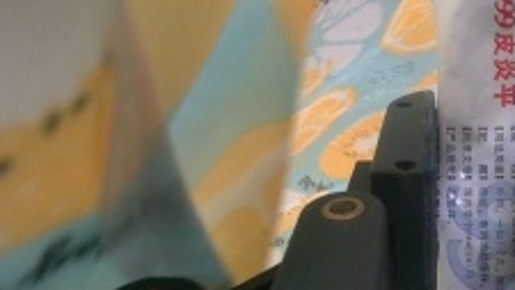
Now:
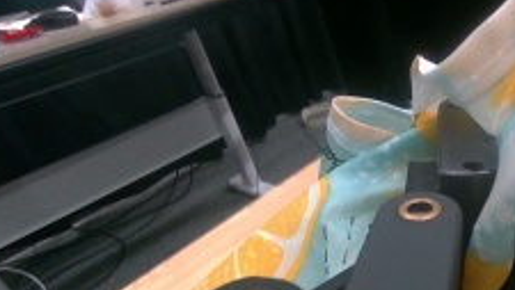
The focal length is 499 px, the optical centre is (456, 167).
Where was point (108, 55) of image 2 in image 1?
out of view
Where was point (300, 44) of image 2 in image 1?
out of view
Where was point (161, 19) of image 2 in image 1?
out of view
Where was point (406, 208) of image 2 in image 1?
on the gripper
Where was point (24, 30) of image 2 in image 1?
out of view
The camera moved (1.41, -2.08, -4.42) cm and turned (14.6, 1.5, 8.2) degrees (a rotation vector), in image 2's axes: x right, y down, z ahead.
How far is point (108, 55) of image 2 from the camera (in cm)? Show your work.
In image 1: out of view, so can't triangulate
Depth by eye ~ 95.7 cm
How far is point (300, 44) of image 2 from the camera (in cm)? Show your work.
In image 1: out of view, so can't triangulate
Depth by eye ~ 224.4 cm
